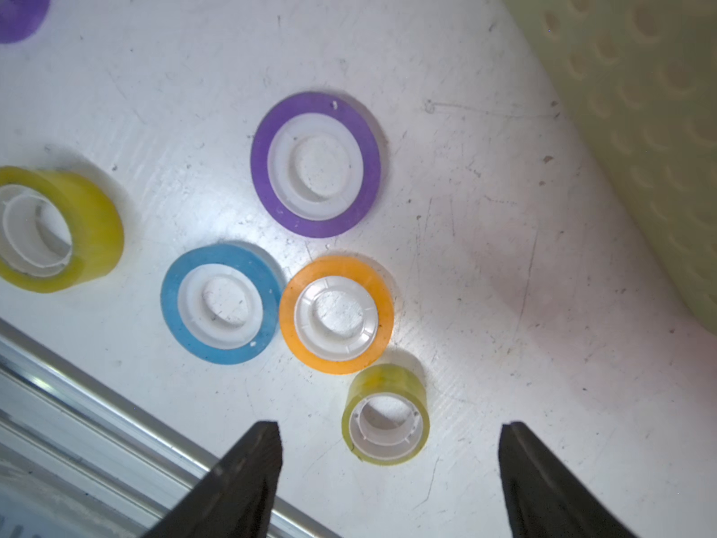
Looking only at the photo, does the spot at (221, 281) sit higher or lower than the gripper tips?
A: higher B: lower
A
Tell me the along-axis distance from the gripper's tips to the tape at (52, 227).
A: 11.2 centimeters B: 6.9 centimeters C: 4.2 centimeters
B
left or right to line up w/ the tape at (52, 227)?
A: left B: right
A
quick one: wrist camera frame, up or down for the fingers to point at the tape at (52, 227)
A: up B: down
A
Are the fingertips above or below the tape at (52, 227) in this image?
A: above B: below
B
